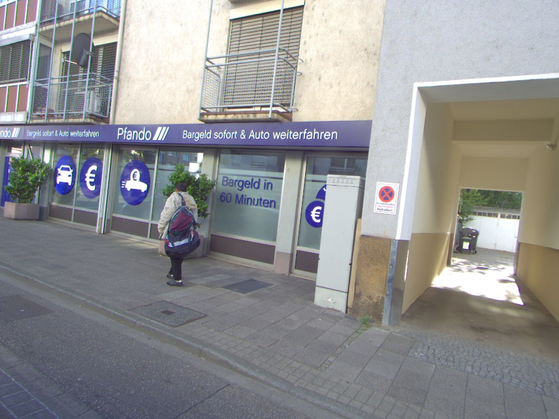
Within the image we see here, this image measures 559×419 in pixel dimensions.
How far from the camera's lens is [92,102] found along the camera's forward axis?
9.84m

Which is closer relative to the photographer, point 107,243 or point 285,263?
point 285,263

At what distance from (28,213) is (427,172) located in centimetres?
1162

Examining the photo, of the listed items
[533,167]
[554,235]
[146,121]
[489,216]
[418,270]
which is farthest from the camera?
[489,216]

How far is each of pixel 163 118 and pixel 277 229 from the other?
4.31m

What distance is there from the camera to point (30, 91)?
1118cm

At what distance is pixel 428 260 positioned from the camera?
7.04 m

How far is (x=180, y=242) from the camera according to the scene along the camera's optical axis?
16.9ft

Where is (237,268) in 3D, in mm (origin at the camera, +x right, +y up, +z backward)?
(-872, -1179, -7182)

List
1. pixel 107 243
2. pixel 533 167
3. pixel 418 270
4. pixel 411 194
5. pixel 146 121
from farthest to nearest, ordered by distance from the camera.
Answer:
pixel 533 167, pixel 146 121, pixel 107 243, pixel 418 270, pixel 411 194

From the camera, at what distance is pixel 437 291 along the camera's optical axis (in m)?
7.27

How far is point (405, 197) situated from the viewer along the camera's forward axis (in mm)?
4463

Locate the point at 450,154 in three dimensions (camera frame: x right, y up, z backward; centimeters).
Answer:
(450, 139, -891)

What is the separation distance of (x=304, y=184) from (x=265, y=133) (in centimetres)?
122

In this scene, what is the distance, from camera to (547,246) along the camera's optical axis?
7135 millimetres

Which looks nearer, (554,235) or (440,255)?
(554,235)

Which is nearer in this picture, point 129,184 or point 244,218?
point 244,218

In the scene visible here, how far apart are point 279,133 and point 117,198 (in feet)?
19.3

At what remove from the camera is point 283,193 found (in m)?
7.00

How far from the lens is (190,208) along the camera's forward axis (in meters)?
5.51

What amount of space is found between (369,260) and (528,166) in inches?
433

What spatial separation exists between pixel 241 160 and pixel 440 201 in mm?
5113

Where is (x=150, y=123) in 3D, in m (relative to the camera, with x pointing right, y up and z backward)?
(-3.33, 2.14, -9.18)
